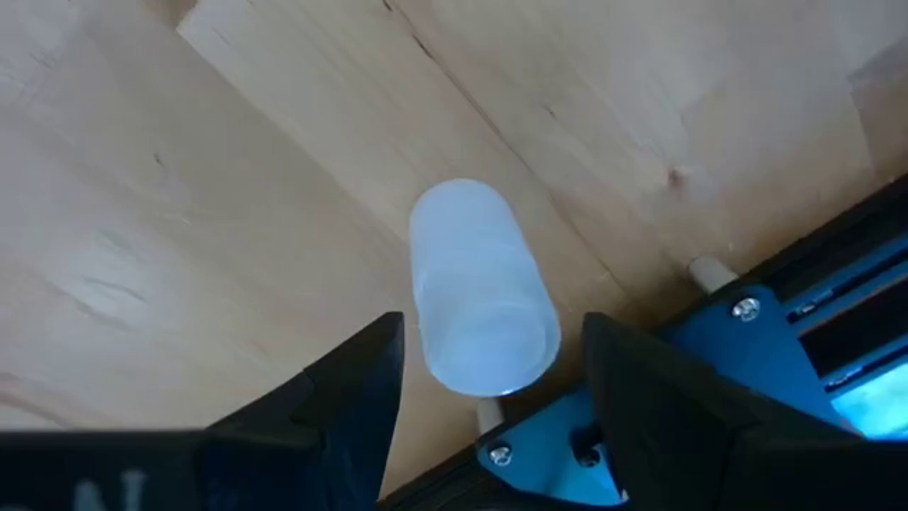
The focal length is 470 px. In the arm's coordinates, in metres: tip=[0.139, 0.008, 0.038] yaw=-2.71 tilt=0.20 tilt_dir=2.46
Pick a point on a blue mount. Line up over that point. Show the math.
Blue mount: pixel (795, 354)
Spot straight below the gripper: (497, 332)
Gap right in the picture ≈ 0.118 m
Gap up in the picture ≈ -0.045 m
Picture right, in the arm's axes = (cos(yaw), sin(yaw)) = (cos(-2.71), sin(-2.71)) = (-0.908, -0.418)
Picture up, in the arm's axes = (-sin(yaw), cos(yaw)) = (0.418, -0.908)
Move = gap right * picture right + gap up * picture up = 0.118 * (-0.908, -0.418) + (-0.045) * (0.418, -0.908) = (-0.126, -0.008) m
Goal = tip + move = (0.139, 0.008) + (-0.126, -0.008) = (0.013, 0.000) m
Length of the move = sqrt((-0.126)^2 + (-0.008)^2) = 0.126 m
Already lined up (within 0.02 m)? 0.126 >= 0.02, so no
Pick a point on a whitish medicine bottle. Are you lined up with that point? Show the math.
Whitish medicine bottle: pixel (475, 270)
Spot straight below the gripper: (497, 332)
Gap right in the picture ≈ -0.004 m
Gap up in the picture ≈ 0.013 m
Picture right, in the arm's axes = (cos(yaw), sin(yaw)) = (cos(-2.71), sin(-2.71)) = (-0.908, -0.418)
Picture up, in the arm's axes = (-sin(yaw), cos(yaw)) = (0.418, -0.908)
Move = gap right * picture right + gap up * picture up = -0.004 * (-0.908, -0.418) + 0.013 * (0.418, -0.908) = (0.009, -0.010) m
Goal = tip + move = (0.139, 0.008) + (0.009, -0.010) = (0.148, -0.002) m
Length of the move = sqrt(0.009^2 + (-0.010)^2) = 0.013 m
Lined up (within 0.02 m)? 0.013 < 0.02, so yes
